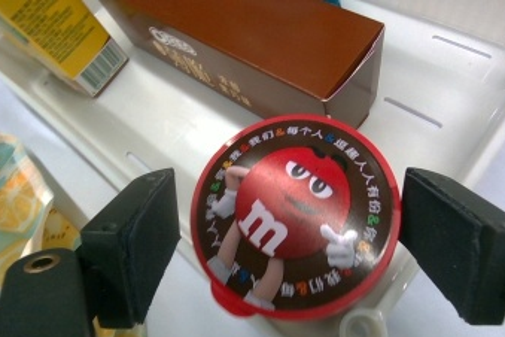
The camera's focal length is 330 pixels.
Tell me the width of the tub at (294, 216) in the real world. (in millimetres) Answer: 55 millimetres.
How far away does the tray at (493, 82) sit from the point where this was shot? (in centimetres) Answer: 17.9 centimetres.
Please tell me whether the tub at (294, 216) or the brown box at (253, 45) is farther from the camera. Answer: The brown box.
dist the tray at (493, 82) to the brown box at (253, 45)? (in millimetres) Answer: 135 millimetres.
